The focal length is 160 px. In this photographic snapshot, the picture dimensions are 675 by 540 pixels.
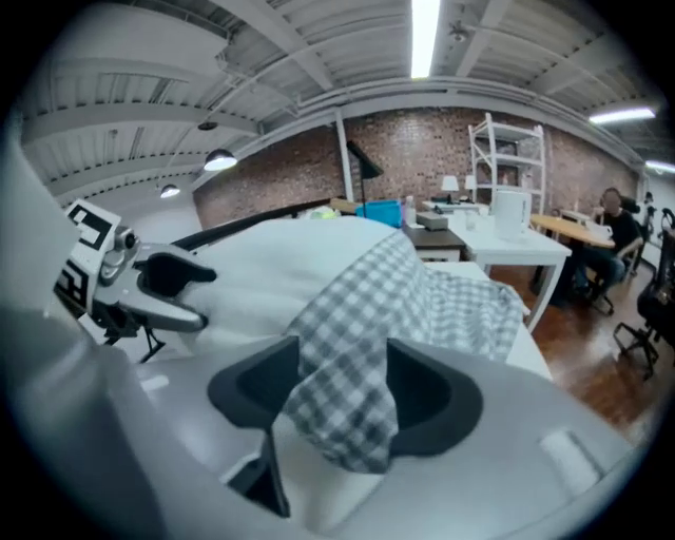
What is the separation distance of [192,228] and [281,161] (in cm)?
443.2

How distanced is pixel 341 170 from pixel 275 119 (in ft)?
6.51

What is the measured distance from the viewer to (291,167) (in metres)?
2.94

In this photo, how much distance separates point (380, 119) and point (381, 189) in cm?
122.3

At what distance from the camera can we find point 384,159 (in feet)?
7.75

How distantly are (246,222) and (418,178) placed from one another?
260.4 cm

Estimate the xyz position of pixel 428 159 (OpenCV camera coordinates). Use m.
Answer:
(1.450, -1.669, 2.122)

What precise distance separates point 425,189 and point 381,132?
121.8 centimetres

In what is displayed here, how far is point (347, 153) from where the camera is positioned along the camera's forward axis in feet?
8.09

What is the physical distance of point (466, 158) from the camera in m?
1.88

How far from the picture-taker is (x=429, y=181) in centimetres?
226.0

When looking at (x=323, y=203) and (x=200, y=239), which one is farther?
(x=323, y=203)

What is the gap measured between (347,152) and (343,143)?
0.556ft

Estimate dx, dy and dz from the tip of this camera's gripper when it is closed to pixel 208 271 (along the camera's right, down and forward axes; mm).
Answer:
(-170, -40, 72)

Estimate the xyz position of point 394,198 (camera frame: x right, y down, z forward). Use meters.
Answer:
(0.964, -1.105, 2.577)

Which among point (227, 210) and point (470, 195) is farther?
point (227, 210)

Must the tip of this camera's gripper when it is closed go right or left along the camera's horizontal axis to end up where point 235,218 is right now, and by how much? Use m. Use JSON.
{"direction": "left", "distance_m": 3.002}

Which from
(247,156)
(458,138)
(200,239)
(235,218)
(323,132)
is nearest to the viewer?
(200,239)

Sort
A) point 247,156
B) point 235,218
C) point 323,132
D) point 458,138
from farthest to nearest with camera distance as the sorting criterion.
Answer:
point 235,218 → point 247,156 → point 323,132 → point 458,138

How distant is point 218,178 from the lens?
369.2 cm

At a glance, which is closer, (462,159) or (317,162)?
(462,159)

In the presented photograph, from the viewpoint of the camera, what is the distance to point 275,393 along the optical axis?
6.7cm

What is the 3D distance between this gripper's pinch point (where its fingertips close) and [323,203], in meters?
2.21

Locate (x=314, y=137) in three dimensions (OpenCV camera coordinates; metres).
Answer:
(-0.470, -2.370, 2.549)

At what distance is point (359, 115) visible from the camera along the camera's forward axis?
214.0 centimetres

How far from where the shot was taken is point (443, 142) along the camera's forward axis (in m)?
1.92
